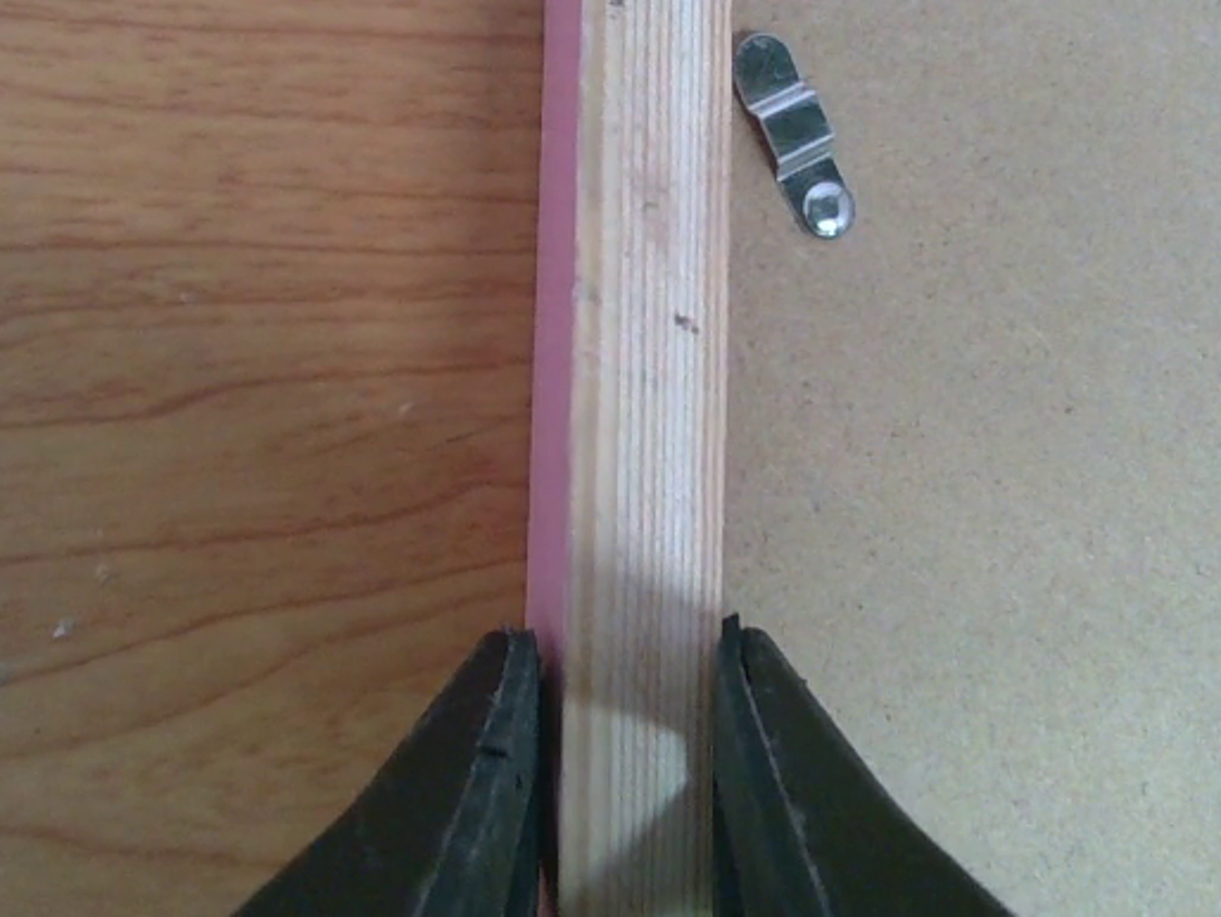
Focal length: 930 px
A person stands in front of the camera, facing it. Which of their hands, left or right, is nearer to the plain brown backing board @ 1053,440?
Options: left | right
left
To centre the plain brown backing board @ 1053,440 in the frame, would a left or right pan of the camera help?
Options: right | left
right
